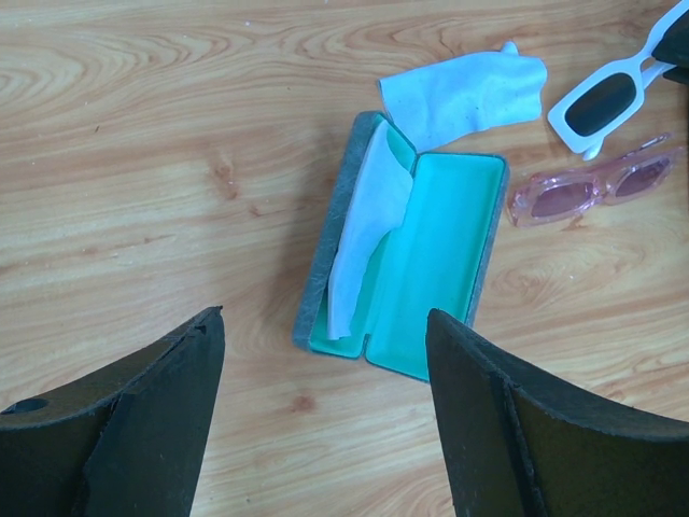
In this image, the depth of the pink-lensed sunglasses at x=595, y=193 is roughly 370 mm.
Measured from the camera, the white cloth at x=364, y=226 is 304 mm away.
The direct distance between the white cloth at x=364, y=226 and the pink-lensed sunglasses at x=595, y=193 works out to 197 mm.
